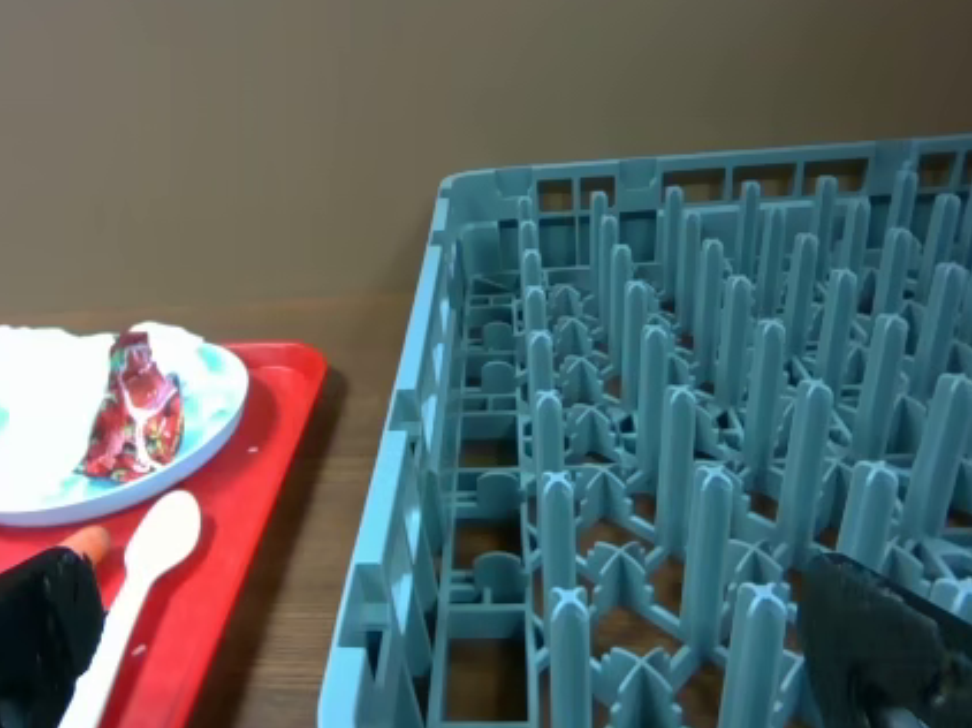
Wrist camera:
Q1. State whether the spoon near (134, 572) appears left or right of the gripper.
A: right
B: left
A1. B: left

Q2. How much more forward travel do the fingers need to be level with the spoon near (134, 572)?
A: 10.4 cm
B: 19.5 cm
A2. B: 19.5 cm

